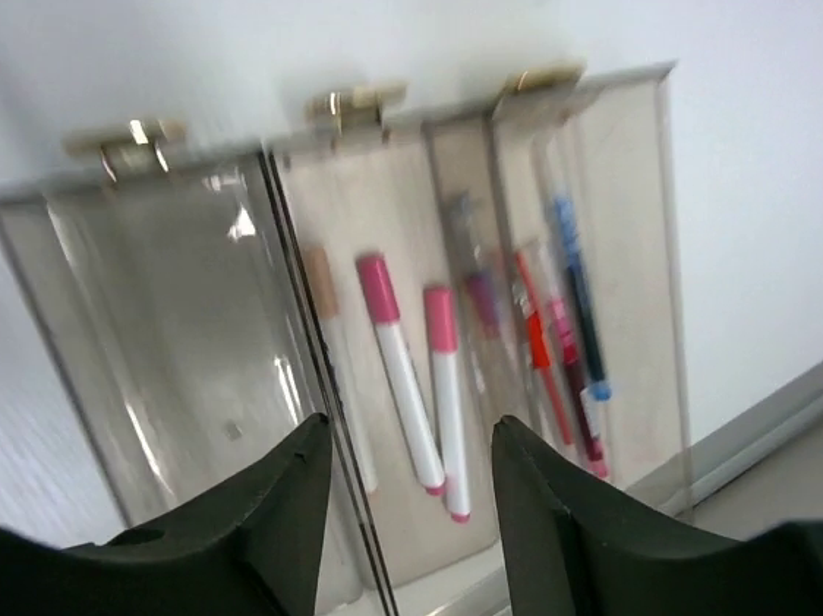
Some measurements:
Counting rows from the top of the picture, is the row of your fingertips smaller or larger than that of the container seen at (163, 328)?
Larger.

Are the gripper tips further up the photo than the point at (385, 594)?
Yes.

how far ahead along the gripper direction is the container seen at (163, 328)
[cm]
Around 8.3 cm.

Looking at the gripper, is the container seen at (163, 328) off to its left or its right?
Left.

